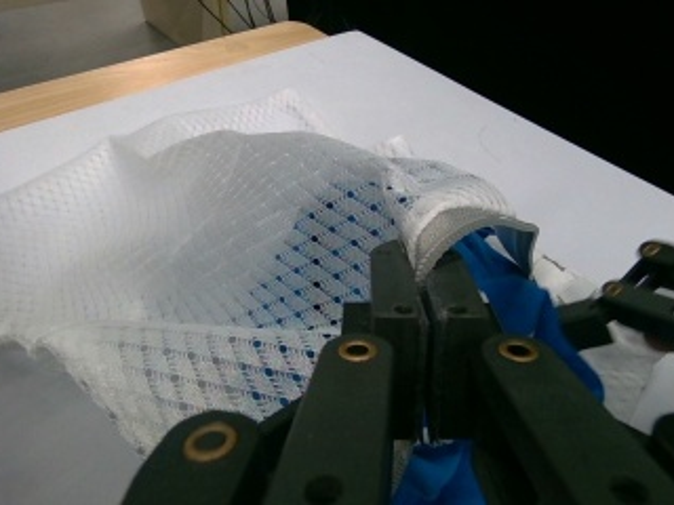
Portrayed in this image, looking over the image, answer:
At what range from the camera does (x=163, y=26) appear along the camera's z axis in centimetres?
176.1

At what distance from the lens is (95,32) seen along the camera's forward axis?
1.76 meters

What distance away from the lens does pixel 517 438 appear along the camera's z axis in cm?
5.9

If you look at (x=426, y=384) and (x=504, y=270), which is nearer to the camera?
(x=426, y=384)

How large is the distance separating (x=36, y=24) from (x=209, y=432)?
2228 mm

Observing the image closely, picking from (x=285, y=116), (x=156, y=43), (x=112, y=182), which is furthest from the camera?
(x=156, y=43)

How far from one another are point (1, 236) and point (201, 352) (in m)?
0.18

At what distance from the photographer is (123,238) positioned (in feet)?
0.87

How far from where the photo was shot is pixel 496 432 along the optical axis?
2.73 inches

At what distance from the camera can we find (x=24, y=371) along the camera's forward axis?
0.708 feet

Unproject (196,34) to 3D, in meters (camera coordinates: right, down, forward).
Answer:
(-0.476, -0.747, 1.589)

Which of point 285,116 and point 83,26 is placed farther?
point 83,26

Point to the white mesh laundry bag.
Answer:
[203, 243]

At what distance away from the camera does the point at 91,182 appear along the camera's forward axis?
0.30 m

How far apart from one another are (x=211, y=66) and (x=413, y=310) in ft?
1.42

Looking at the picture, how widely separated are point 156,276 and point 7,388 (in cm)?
7.8

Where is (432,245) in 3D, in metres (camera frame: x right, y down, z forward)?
(0.024, -0.002, 0.113)

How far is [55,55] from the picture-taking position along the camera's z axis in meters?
1.63
